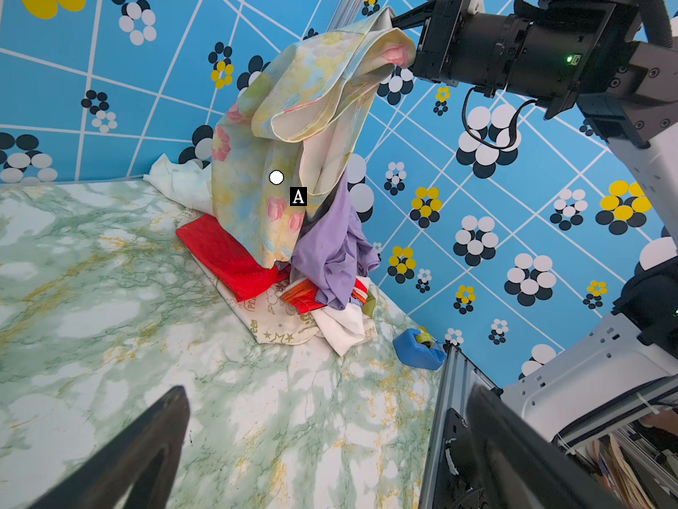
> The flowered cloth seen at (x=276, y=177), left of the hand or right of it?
left
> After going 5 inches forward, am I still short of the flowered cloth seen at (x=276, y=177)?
yes
